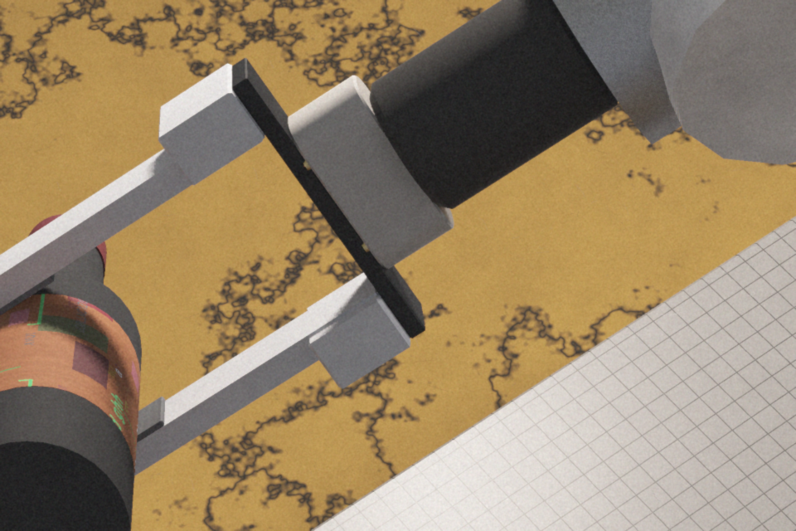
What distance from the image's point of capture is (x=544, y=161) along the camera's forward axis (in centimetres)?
237.7

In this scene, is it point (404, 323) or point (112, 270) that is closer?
point (404, 323)

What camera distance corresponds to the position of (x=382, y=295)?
38.21 inches

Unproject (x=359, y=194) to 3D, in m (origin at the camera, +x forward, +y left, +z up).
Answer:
(0.956, 0.012, 0.023)

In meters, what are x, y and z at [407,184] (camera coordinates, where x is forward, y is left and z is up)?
(0.956, -0.003, 0.026)

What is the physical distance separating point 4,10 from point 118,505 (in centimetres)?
164.4

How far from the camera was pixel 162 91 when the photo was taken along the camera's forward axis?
7.952 ft

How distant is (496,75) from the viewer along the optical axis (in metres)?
0.94

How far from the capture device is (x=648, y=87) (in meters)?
0.92

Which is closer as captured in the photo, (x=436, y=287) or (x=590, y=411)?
(x=590, y=411)

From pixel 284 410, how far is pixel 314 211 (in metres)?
0.19

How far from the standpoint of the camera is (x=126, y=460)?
2.962 ft

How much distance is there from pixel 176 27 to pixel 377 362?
4.983 feet

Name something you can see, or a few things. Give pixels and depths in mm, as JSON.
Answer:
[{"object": "bottle", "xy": [69, 404], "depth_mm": 898}]

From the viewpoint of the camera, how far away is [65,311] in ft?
3.16

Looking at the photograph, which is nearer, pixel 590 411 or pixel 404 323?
pixel 404 323

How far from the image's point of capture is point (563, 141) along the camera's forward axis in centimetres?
238.9
